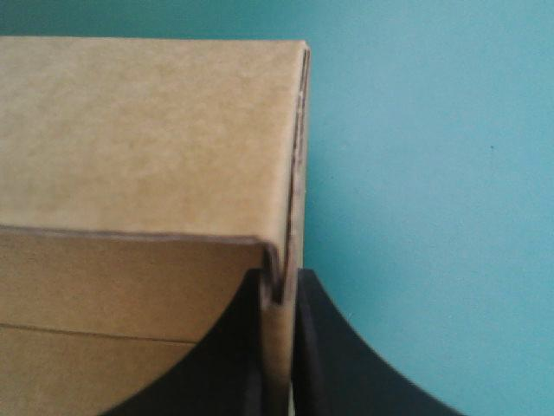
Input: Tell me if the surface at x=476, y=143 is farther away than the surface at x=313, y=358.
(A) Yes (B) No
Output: (A)
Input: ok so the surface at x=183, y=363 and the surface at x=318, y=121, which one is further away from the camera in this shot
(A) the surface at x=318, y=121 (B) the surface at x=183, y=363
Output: (A)
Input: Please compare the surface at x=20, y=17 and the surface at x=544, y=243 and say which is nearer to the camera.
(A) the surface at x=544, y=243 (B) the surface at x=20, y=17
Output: (A)
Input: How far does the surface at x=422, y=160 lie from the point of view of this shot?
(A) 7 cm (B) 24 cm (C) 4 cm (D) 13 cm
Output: (B)
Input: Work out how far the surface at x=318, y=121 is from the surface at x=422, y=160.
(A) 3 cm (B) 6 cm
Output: (B)
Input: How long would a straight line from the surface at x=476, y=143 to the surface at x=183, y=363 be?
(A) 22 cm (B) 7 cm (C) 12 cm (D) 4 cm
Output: (A)
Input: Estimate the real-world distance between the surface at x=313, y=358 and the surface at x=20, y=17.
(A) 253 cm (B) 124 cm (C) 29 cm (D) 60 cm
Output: (C)
